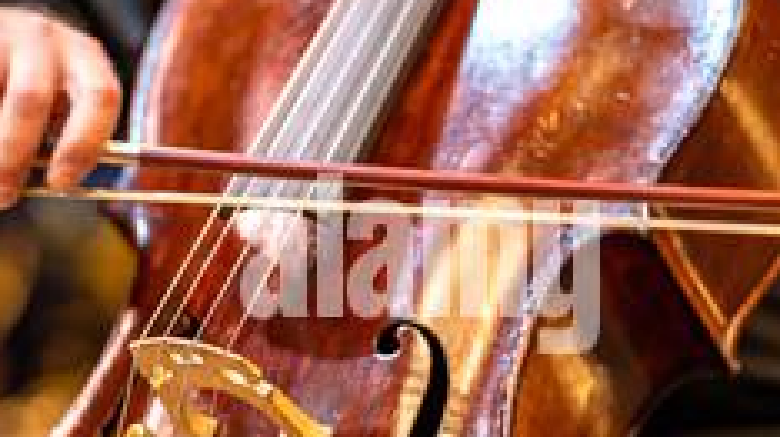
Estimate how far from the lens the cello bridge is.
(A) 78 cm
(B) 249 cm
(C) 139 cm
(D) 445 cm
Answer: (C) 139 cm
